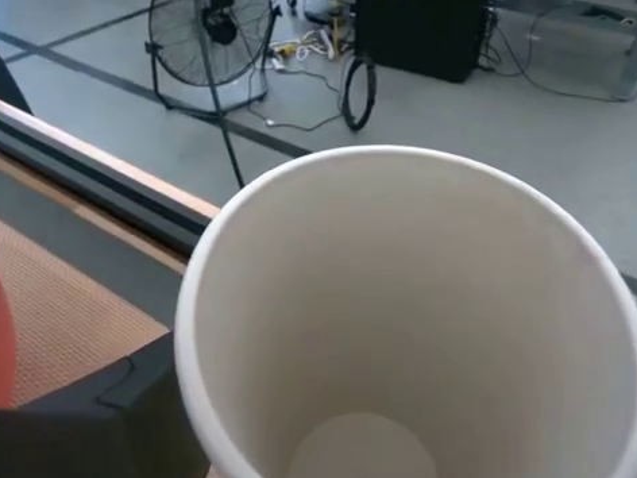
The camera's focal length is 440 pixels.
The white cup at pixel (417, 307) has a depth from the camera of 12.7 centimeters.
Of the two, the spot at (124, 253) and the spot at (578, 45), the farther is the spot at (578, 45).
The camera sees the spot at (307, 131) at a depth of 188.9 centimeters.
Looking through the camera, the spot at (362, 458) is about 14.3 centimeters away.
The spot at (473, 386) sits 12.2 centimeters from the camera.
